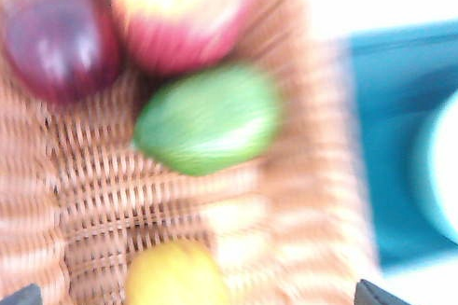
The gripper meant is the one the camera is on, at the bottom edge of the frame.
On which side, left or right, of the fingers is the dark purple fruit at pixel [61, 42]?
Left.
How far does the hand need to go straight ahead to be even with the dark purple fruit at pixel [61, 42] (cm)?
Around 11.4 centimeters.
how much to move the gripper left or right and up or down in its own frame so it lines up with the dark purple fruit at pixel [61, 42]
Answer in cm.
Left: 6.9 centimeters, then up: 6.7 centimeters.
